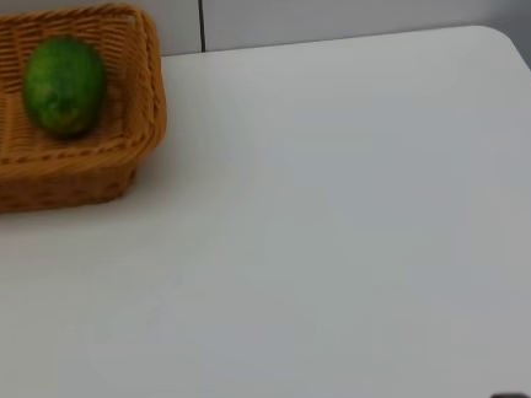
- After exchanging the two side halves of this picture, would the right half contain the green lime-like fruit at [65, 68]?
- yes
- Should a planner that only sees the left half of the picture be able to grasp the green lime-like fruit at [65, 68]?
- yes
